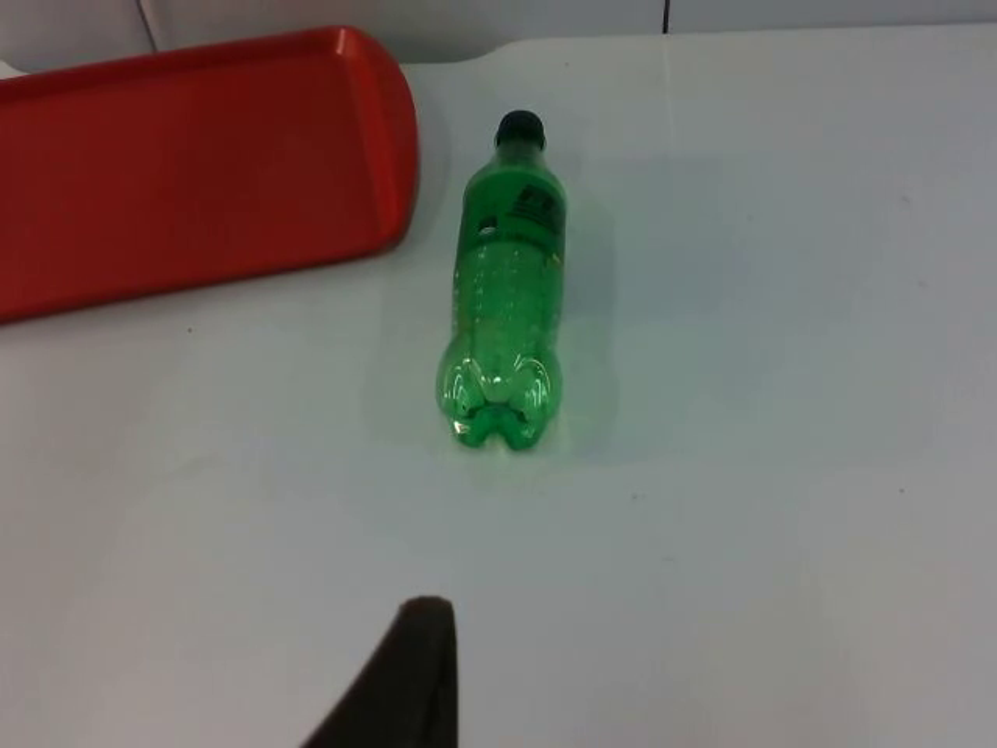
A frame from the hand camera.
width across the bottle at 500,370 (mm)	57
the black cap at 521,125/the bottle at 500,370 closer to camera	bottle
